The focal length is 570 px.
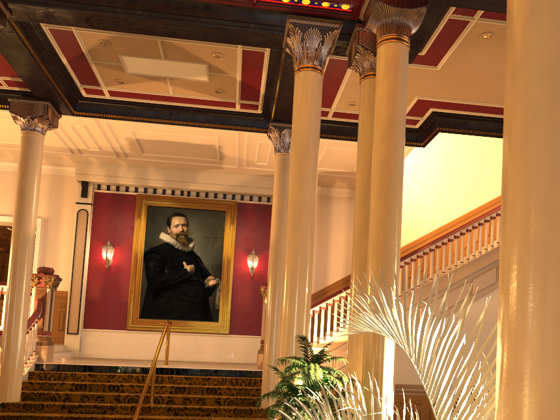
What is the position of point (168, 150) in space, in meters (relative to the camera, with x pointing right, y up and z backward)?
(-2.52, 1.30, -13.41)

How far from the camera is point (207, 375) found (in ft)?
33.9

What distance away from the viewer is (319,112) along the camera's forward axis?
7.15m

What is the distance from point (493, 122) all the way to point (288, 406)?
7.06 meters

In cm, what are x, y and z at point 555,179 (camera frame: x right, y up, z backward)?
(53, 6, -109)

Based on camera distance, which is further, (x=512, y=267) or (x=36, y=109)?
(x=36, y=109)

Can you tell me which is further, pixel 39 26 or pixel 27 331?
pixel 27 331

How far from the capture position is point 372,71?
7.25m

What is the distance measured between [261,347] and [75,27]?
6130 mm

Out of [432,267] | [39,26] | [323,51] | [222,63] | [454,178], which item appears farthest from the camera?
[454,178]

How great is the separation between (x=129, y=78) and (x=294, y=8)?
3.46m

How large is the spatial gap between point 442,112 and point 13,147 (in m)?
9.69

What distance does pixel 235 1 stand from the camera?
24.4ft

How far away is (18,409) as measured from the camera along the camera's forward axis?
888 cm

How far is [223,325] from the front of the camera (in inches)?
561

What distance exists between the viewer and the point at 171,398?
9371 mm

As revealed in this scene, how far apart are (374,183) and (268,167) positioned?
8112 millimetres

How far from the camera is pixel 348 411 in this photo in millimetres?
1421

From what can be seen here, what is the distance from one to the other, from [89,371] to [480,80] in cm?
824

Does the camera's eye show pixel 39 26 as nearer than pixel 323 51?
No

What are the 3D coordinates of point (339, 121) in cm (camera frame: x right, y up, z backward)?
(109, 160, -1082)

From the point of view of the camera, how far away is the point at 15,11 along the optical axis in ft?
24.6

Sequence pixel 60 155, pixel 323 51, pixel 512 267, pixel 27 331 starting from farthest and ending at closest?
pixel 60 155 → pixel 27 331 → pixel 323 51 → pixel 512 267
